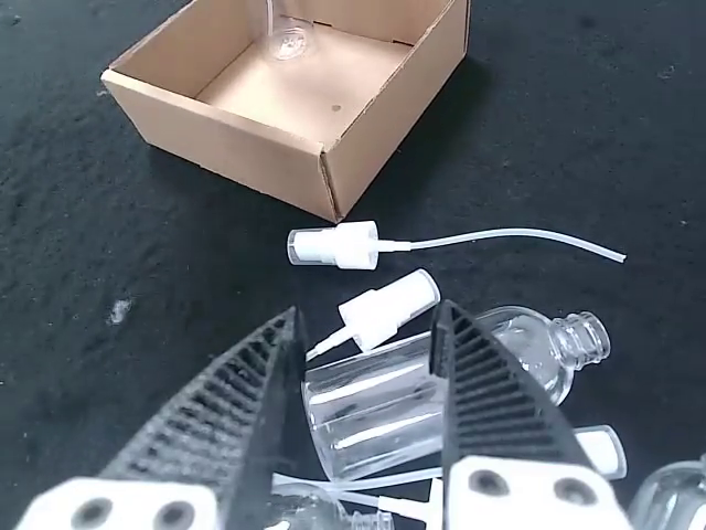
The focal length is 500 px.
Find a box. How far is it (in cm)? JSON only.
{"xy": [215, 127], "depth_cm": 25.0}
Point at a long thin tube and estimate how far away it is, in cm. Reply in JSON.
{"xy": [516, 233], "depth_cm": 24.0}
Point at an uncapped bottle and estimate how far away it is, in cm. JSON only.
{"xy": [552, 342], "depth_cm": 18.7}
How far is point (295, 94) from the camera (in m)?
0.323
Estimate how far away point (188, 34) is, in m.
0.312
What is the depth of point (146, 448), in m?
0.091
